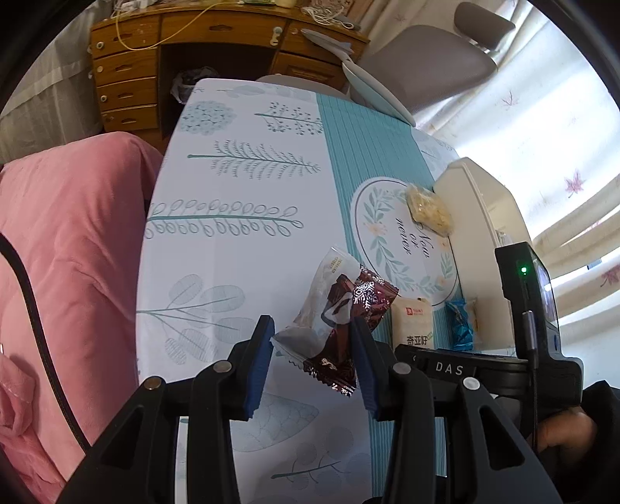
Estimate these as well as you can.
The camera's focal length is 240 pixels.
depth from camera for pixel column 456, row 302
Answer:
About 28.3 centimetres.
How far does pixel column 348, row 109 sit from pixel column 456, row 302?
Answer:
About 38.5 centimetres.
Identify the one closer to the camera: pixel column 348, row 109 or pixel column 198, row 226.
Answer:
Pixel column 198, row 226.
